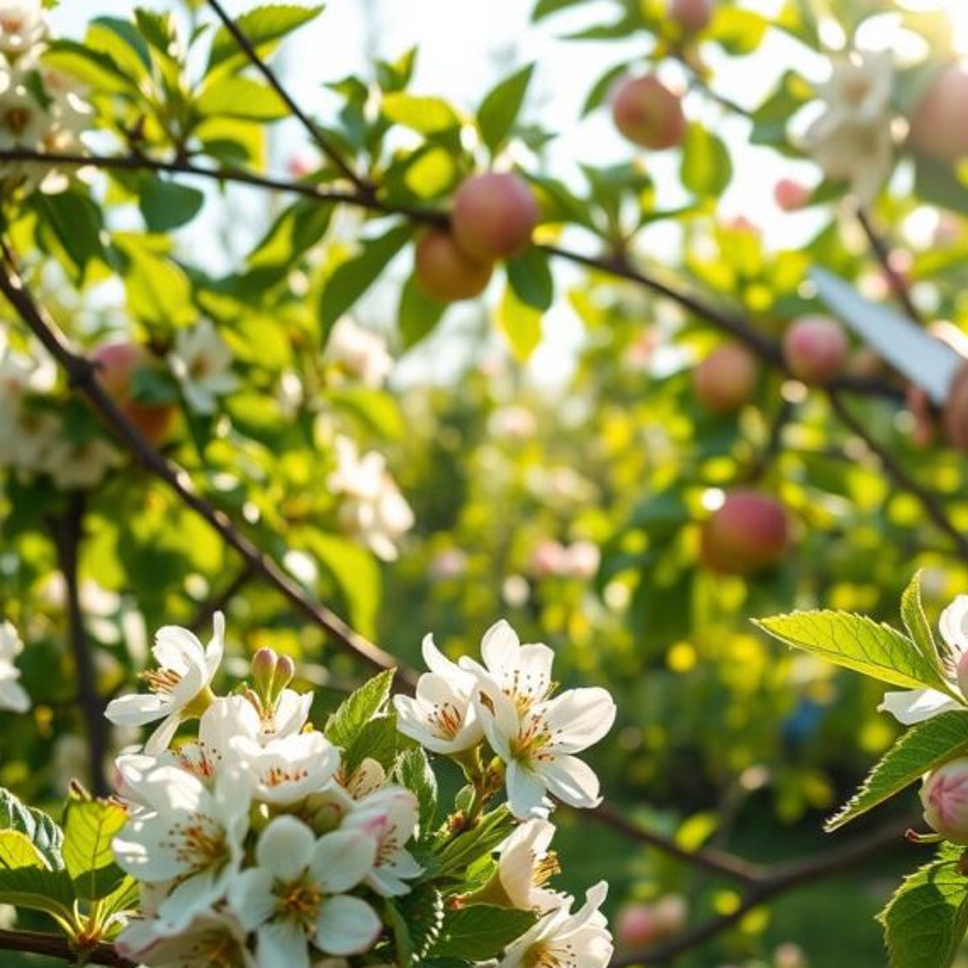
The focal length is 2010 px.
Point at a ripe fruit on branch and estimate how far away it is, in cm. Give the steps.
Pixel: (123, 388)
Edges: (106, 345), (162, 440)
Span in pixels = √((162 - 106)² + (440 - 345)²) = 110 px
True span ≈ 5.0 cm
Depth = focal length × true span / span in pixels = 2010 × 5.0 / 110 = 91.4 cm
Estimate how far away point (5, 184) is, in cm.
80.2
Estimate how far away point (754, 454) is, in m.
1.171
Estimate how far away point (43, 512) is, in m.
0.921
